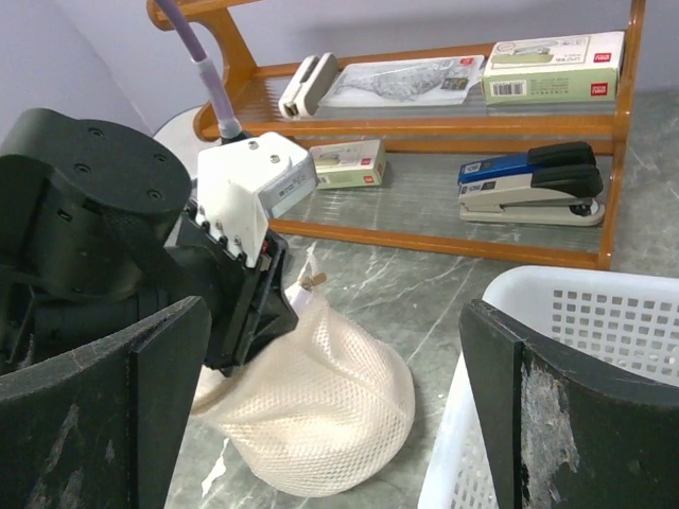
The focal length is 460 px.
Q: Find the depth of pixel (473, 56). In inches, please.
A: Approximately 19.2 in.
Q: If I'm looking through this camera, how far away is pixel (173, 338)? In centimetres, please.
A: Approximately 12.2 cm.
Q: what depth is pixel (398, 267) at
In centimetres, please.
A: Depth: 55.4 cm.
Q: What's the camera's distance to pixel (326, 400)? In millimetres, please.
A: Maybe 374 mm.
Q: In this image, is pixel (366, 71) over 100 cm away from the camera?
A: no
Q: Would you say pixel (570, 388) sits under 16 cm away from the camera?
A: yes
